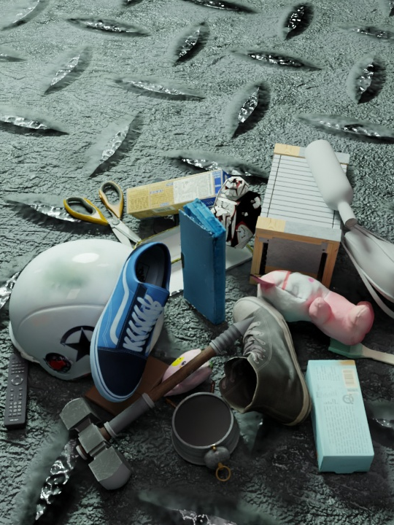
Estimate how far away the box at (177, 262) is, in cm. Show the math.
Edges: (169, 290), (252, 253)
True span ≈ 17.2 cm
Span in the image = sqrt((252 - 169)^2 + (290 - 253)^2) = 91 px
Focal length ≈ 670 px
Depth = focal length * true span / span in the image = 670 * 17.2 / 91 = 126.6 cm
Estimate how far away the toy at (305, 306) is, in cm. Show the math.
Edges: (251, 277), (372, 325)
True span ≈ 22.0 cm
Span in the image = sqrt((372 - 251)^2 + (325 - 277)^2) = 130 px
Depth = focal length * true span / span in the image = 670 * 22.0 / 130 = 113.4 cm
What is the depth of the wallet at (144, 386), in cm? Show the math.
Edges: (93, 403), (168, 364)
True span ≈ 13.5 cm
Span in the image = sqrt((168 - 93)^2 + (403 - 364)^2) = 85 px
Depth = focal length * true span / span in the image = 670 * 13.5 / 85 = 106.4 cm
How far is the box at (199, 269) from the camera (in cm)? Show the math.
Edges: (200, 199), (207, 320)
True span ≈ 19.9 cm
Span in the image = sqrt((207 - 200)^2 + (320 - 199)^2) = 121 px
Depth = focal length * true span / span in the image = 670 * 19.9 / 121 = 110.2 cm
